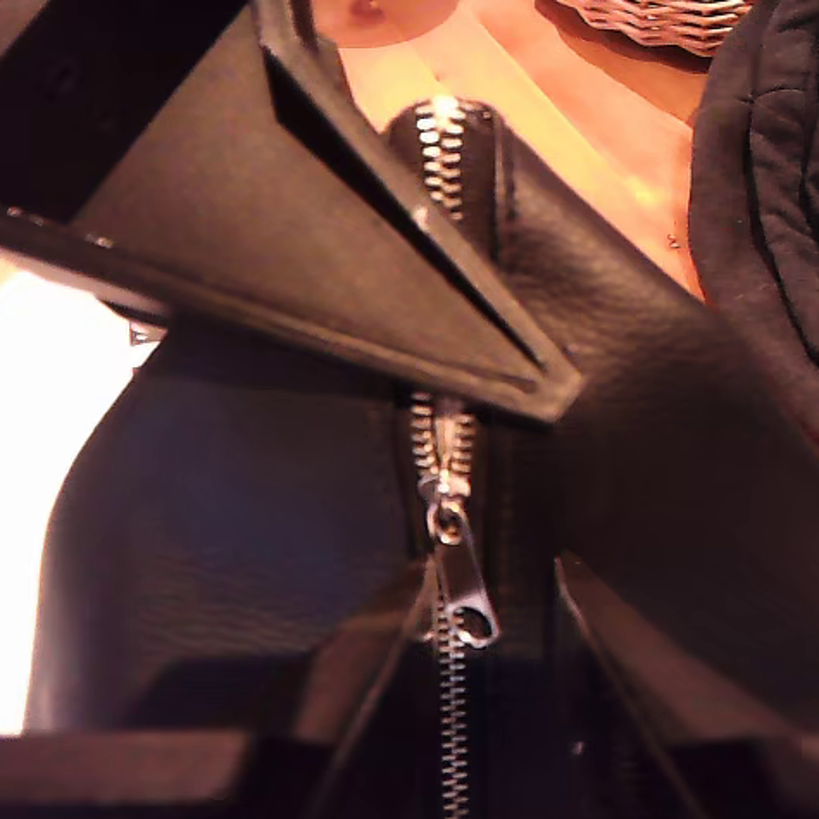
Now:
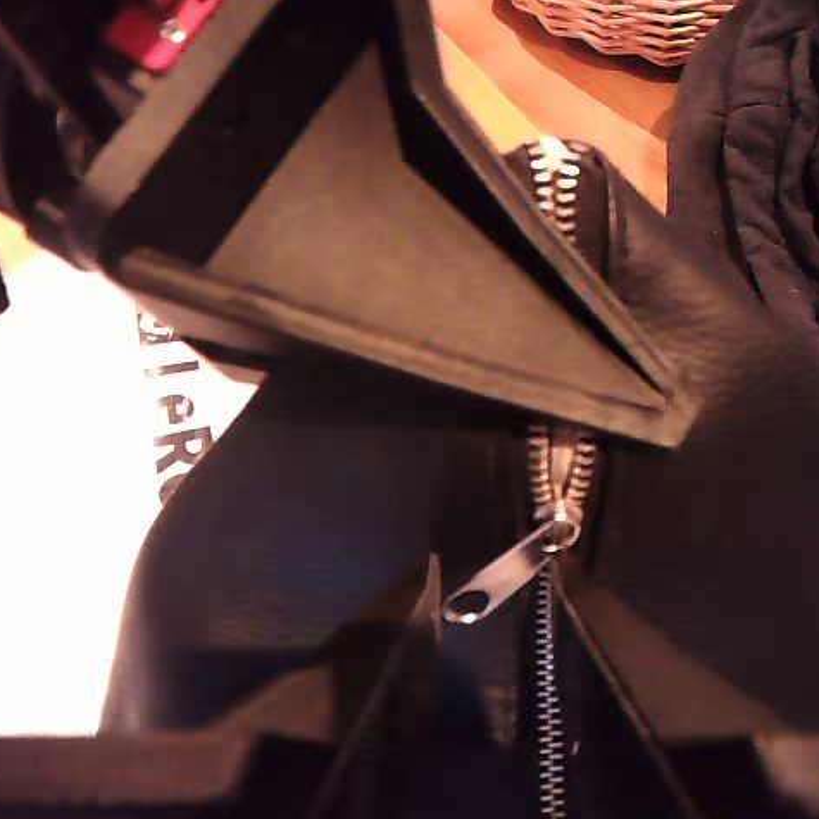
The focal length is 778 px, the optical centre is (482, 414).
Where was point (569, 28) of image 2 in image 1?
[608, 20]
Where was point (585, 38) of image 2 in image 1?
[623, 30]
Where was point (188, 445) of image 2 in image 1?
hidden
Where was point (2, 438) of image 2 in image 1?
[28, 405]
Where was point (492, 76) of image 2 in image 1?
[528, 69]
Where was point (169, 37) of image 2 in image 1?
out of view
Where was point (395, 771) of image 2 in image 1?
on the gripper
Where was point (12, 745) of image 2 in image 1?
on the gripper
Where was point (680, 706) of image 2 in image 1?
on the gripper
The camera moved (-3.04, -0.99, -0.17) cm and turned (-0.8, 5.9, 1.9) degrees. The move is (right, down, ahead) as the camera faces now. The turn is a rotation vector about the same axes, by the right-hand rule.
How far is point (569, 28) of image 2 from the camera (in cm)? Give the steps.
Match in image 1: (608, 20)
Lens distortion: small
Without the rotation = (608, 20) rotated by (0.8, -5.9, -1.9) degrees = (514, 8)
Shift in x = 514 - 569 = -55 px
Pixels from centre = 514 - 482 = 32 px
Depth = (focal length · move right - pixels from centre · move ahead) / shift = (778 · (-3.04) - 32 · (-0.17)) / (-55) = (-2365.12 - (-5.44)) / (-55) = -2359.68 / (-55) = 42.9 cm
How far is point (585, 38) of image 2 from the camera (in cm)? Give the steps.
Match in image 1: (623, 30)
Lens distortion: small
Without the rotation = (623, 30) rotated by (0.8, -5.9, -1.9) degrees = (529, 18)
Shift in x = 529 - 585 = -56 px
Pixels from centre = 529 - 482 = 47 px
Depth = (focal length · move right - pixels from centre · move ahead) / shift = (778 · (-3.04) - 47 · (-0.17)) / (-56) = (-2365.12 - (-7.99)) / (-56) = -2357.13 / (-56) = 42.1 cm
